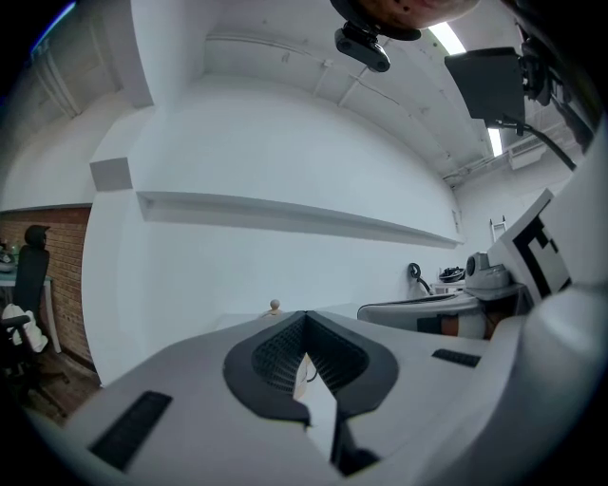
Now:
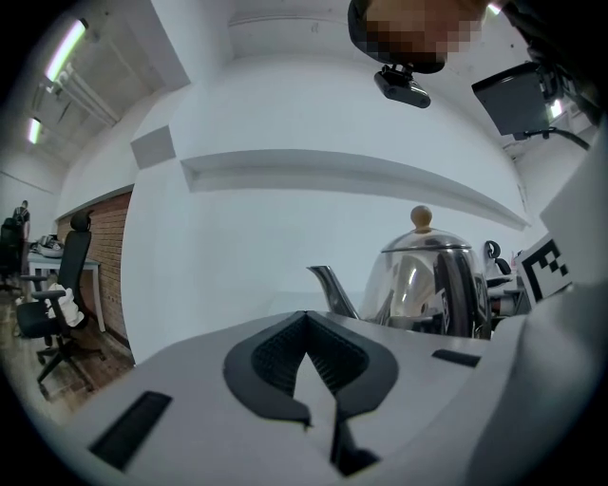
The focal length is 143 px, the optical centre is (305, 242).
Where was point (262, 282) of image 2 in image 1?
[210, 305]
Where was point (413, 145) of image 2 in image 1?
[344, 190]
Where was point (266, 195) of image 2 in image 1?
[213, 231]
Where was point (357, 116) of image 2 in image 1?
[299, 162]
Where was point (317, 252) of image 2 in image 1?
[255, 280]
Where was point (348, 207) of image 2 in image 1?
[282, 243]
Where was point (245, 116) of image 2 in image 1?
[199, 153]
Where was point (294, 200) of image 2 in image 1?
[237, 237]
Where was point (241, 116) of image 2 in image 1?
[196, 152]
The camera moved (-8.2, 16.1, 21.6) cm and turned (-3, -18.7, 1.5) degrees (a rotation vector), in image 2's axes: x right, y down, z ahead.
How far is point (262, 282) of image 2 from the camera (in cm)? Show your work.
Same point in image 1: (210, 305)
Lens distortion: too large to triangulate
Estimated depth: about 75.6 cm
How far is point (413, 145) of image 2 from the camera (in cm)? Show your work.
Same point in image 1: (344, 190)
Lens distortion: too large to triangulate
Estimated depth: about 73.2 cm
